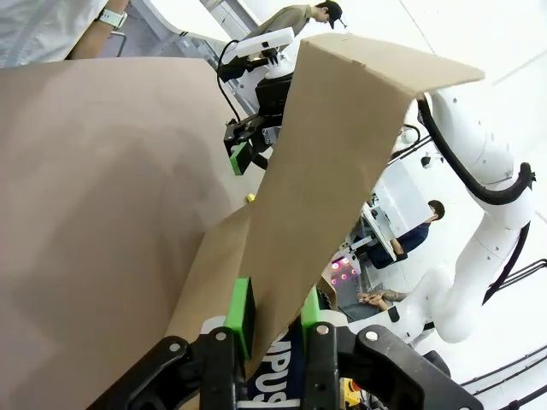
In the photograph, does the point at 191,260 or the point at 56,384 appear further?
the point at 191,260

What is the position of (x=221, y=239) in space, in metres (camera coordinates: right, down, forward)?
(-0.054, 0.031, 0.317)

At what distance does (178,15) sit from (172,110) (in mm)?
487

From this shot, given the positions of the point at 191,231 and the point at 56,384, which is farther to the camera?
the point at 191,231

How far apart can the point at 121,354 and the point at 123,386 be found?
0.504 ft

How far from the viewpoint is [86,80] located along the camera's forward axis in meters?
0.306

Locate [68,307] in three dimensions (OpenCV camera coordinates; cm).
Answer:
(-14.9, 7.1, 18.3)

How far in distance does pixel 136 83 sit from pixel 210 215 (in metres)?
0.228

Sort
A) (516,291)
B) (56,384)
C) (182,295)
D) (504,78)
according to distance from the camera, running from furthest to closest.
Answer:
(504,78) > (516,291) > (182,295) > (56,384)

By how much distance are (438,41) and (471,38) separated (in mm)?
449

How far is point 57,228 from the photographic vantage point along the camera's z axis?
205 mm

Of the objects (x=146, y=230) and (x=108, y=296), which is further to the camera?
(x=146, y=230)

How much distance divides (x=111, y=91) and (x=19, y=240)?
0.246 m

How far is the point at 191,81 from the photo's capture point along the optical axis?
570 mm

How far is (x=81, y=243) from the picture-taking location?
220mm

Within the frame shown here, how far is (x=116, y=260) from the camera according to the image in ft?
0.802

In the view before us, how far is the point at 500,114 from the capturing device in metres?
3.099

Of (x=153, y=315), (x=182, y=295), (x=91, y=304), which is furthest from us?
(x=182, y=295)

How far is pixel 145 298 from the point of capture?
25.1 cm

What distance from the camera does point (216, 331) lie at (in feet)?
0.356

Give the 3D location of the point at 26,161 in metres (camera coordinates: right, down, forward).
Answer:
(-0.208, -0.041, 0.200)

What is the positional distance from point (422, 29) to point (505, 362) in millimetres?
3787

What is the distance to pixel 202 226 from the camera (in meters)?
0.378
